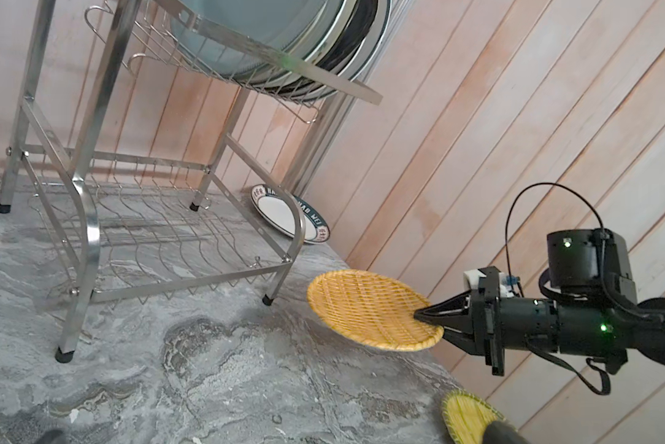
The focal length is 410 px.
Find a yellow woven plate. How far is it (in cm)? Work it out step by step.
Pixel: (366, 305)
Opposite edges: (308, 288), (442, 333)
Size in pixels = √((442 - 308)² + (333 - 288)²) = 141 px
Physical size ≈ 17.2 cm
Depth = focal length × physical size / size in pixels = 410 × 17.2 / 141 = 50.0 cm
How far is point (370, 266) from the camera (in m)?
0.937
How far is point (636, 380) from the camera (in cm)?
63.0
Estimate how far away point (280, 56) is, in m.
0.347
